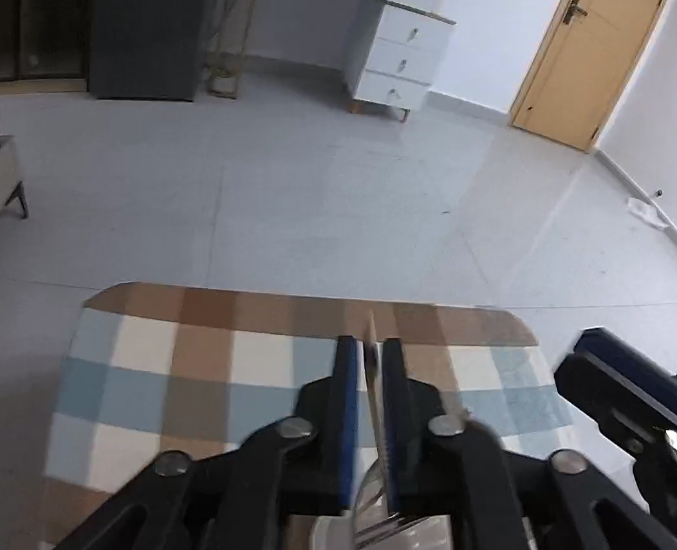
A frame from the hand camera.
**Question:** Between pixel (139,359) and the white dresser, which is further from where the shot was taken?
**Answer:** The white dresser.

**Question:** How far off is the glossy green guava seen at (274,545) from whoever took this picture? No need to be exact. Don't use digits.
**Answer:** No glossy green guava in this image.

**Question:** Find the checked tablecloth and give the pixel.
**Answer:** (188,382)

